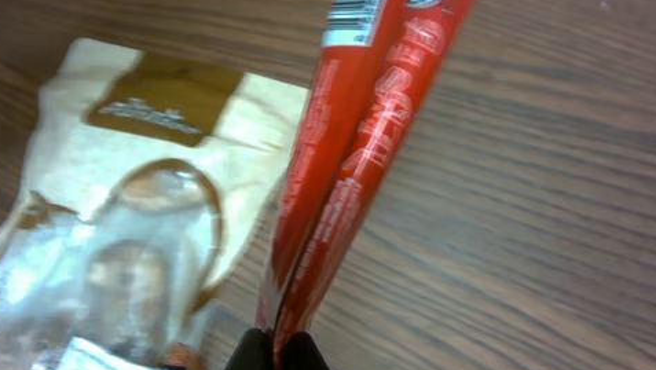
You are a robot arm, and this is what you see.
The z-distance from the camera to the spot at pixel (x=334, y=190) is 9 centimetres.
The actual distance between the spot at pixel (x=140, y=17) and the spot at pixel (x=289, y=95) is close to 11 centimetres.
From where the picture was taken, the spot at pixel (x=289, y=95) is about 25 centimetres away.
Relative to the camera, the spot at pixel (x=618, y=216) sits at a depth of 23 centimetres.
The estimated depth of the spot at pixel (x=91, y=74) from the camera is 26 centimetres.
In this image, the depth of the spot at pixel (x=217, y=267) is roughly 22 centimetres.
